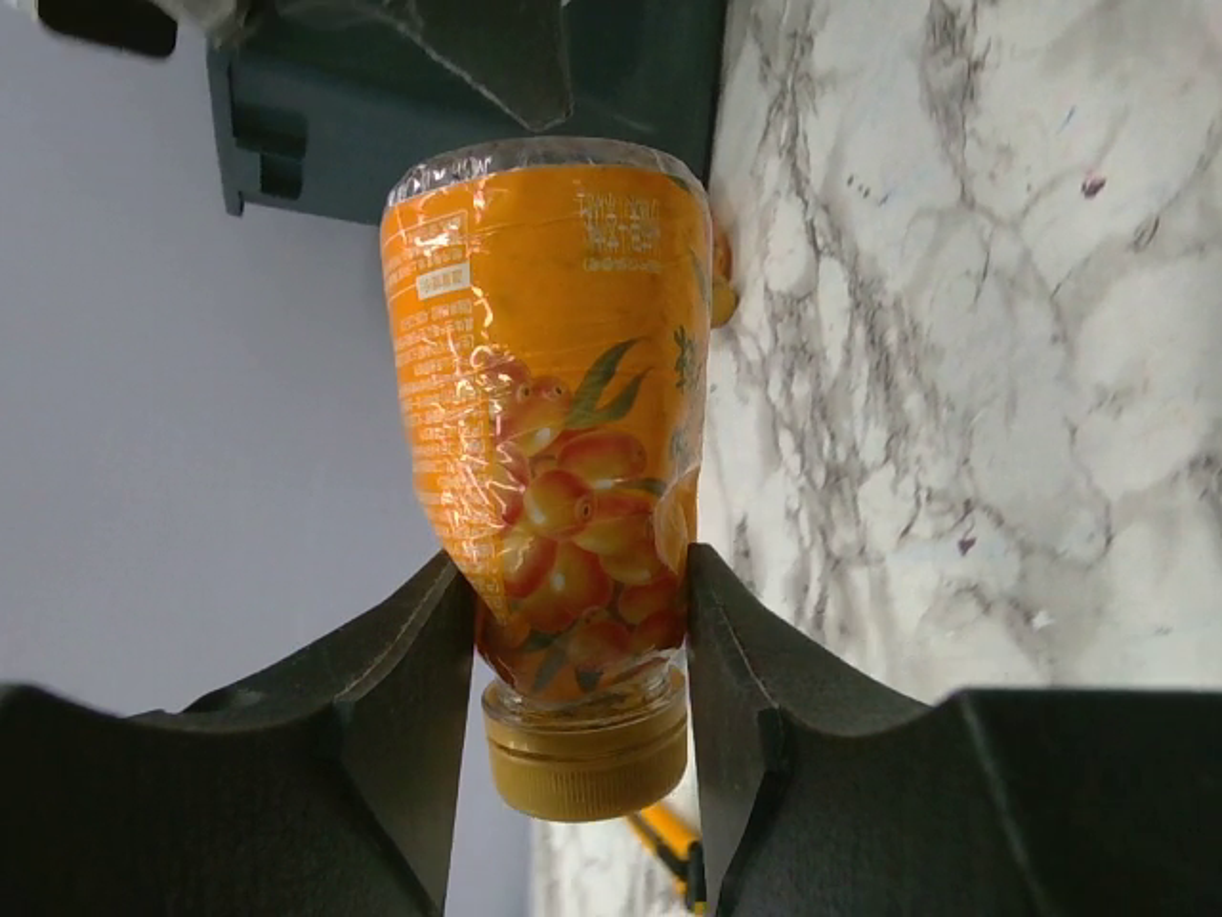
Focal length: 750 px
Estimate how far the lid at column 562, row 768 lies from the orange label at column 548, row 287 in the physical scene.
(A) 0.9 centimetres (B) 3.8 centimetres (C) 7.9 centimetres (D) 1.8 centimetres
C
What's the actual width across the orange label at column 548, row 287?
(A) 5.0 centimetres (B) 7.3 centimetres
A
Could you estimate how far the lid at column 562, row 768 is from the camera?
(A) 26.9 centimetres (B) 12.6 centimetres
B
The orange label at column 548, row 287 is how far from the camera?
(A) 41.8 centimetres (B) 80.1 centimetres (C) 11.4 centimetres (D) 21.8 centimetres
C
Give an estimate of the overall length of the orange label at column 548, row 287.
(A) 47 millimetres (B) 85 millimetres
B
